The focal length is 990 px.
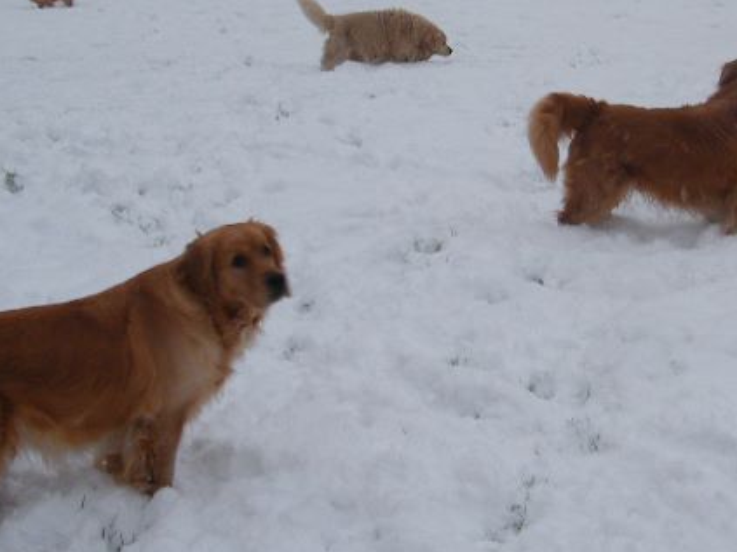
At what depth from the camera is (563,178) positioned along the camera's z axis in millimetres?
5865

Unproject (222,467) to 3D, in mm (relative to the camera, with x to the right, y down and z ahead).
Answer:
(-520, 701, 4000)

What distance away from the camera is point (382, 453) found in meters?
3.88

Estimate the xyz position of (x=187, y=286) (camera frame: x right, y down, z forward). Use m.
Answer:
(-0.63, 0.02, 3.75)

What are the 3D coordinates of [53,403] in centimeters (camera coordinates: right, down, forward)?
(-102, 40, 361)

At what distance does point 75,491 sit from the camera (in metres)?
3.88

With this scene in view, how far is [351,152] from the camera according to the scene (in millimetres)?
7470

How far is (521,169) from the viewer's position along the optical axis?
6947 mm

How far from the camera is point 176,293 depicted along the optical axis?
3.74 metres

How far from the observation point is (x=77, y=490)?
389 centimetres

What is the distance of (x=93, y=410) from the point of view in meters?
3.66

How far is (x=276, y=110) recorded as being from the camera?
860cm
